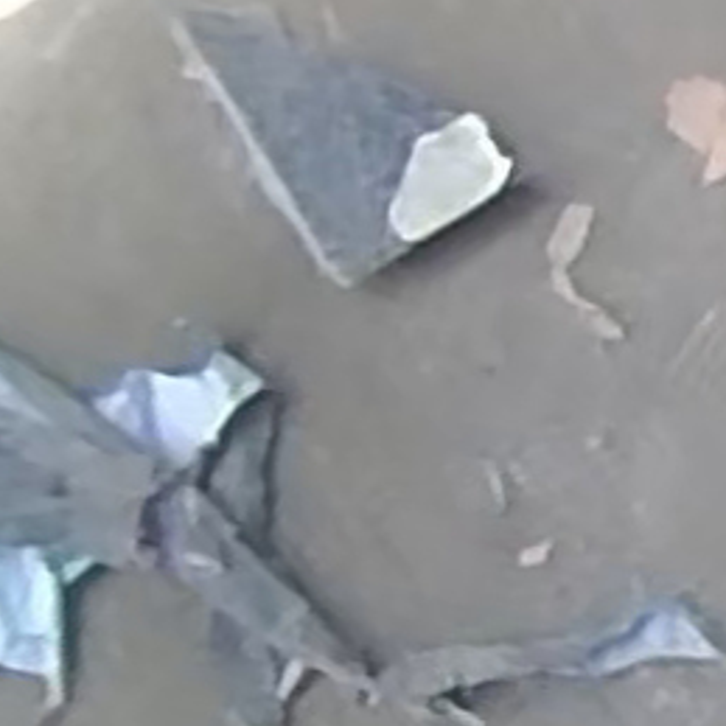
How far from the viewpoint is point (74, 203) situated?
530mm

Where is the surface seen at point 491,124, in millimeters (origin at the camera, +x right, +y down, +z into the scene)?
(35, -65, 521)

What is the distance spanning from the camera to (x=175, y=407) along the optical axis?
1.684 feet

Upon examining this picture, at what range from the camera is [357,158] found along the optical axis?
20.35 inches

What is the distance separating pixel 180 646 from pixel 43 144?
14.2 cm

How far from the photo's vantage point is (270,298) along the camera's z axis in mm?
528

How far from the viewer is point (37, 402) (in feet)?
1.69

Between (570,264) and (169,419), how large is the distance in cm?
11.4

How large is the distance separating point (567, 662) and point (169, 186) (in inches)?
6.71

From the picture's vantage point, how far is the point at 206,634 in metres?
0.50

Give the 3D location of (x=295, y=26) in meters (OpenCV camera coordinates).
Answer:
(-0.019, -0.094, 0.539)

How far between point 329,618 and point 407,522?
0.03 meters

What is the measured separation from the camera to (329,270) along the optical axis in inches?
20.26

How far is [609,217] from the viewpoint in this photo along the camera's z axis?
524 mm

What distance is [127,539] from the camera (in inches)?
19.68

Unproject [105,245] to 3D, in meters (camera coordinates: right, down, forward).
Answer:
(-0.070, -0.032, 0.532)

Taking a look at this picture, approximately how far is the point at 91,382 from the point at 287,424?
0.05 meters

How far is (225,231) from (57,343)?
2.12 inches
